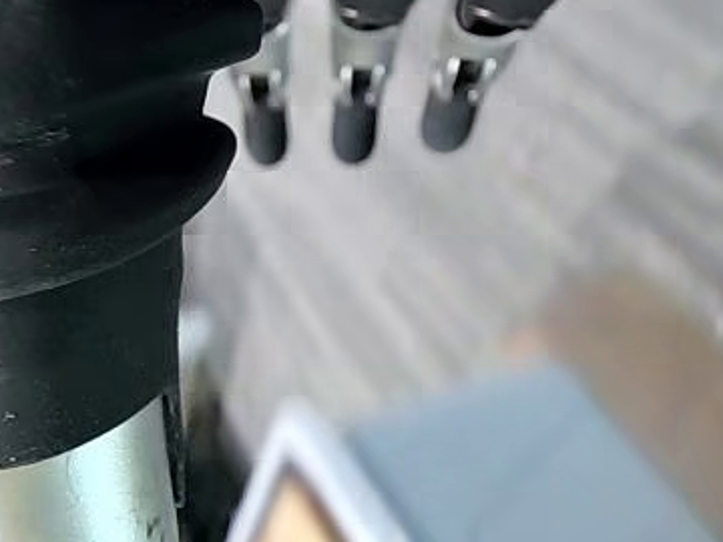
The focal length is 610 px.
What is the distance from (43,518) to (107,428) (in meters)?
0.015

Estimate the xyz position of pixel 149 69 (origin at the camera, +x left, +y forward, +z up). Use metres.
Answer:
(0.019, 0.052, 0.018)

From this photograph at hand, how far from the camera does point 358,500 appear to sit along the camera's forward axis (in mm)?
539

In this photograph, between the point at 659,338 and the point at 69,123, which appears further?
the point at 659,338

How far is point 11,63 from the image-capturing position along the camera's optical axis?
0.043 m

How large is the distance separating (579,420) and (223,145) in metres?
0.711

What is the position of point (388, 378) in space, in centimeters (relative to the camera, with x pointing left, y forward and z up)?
(-4.5, 113.3, -19.3)

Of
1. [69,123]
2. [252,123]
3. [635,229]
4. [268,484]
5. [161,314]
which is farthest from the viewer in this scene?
[635,229]

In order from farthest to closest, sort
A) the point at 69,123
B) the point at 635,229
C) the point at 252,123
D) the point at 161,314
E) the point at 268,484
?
the point at 635,229
the point at 268,484
the point at 252,123
the point at 161,314
the point at 69,123

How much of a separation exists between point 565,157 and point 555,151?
15 mm

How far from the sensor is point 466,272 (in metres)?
0.916

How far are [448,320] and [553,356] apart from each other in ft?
0.768

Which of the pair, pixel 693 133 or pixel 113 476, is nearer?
pixel 113 476

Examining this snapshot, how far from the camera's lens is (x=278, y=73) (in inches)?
6.21

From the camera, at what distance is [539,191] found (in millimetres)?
789

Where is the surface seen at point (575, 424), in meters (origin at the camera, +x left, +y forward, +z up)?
(-0.226, 0.708, -0.164)

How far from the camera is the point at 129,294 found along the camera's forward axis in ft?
0.222

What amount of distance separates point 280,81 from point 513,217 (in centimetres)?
70.2

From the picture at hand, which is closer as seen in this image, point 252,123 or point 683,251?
point 252,123

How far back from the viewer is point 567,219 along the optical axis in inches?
30.54

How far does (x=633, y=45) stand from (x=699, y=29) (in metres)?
0.060

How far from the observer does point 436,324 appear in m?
0.999

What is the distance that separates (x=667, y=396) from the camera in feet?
2.507
